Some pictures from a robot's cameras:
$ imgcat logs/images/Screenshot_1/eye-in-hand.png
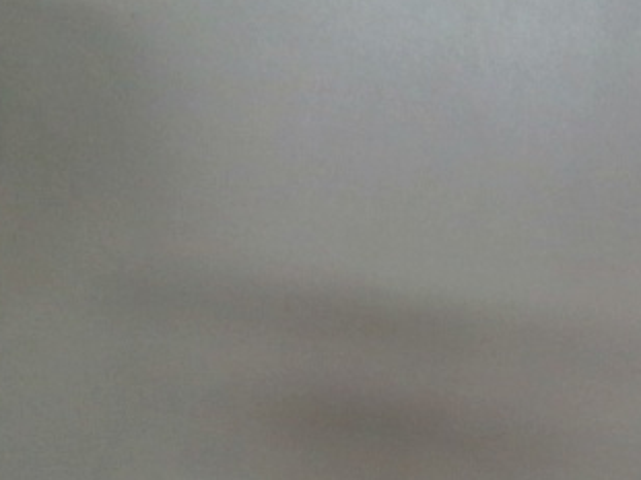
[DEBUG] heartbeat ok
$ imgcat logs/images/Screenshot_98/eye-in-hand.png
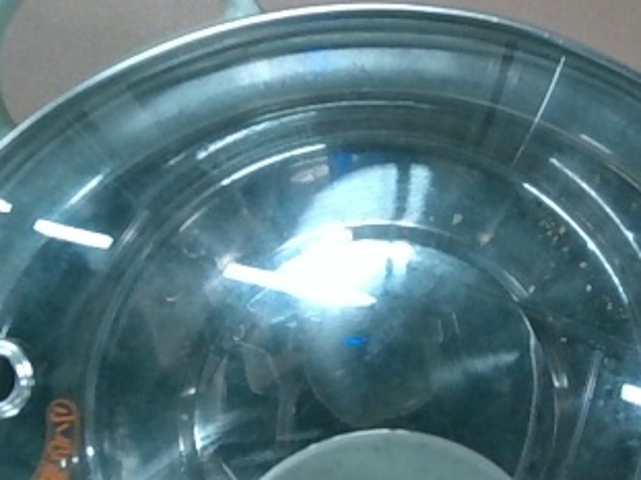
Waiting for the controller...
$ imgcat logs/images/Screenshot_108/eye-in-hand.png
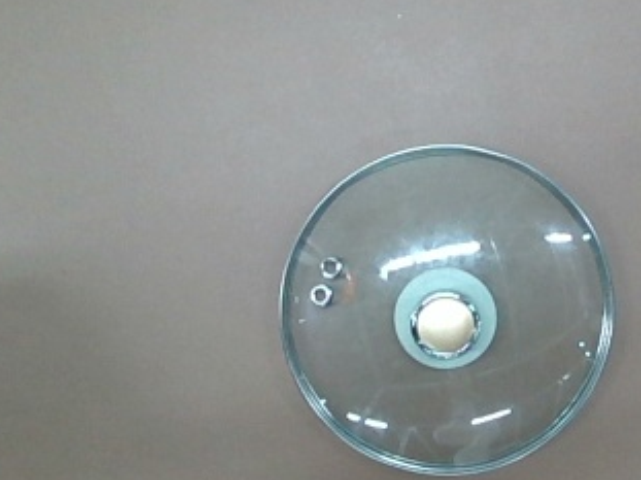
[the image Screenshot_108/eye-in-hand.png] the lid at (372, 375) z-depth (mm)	579
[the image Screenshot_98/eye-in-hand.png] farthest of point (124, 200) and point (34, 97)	point (34, 97)
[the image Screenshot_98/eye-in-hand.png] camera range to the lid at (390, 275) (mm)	199
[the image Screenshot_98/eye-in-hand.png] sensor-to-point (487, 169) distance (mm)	186
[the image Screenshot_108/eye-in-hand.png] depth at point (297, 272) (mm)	583
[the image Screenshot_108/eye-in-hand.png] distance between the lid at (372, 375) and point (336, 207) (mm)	125
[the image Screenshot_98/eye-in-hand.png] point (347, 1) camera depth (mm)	307
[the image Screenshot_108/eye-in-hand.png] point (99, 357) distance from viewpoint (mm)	605
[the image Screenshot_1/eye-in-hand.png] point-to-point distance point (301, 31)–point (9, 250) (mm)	274
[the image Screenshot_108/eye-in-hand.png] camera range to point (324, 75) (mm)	573
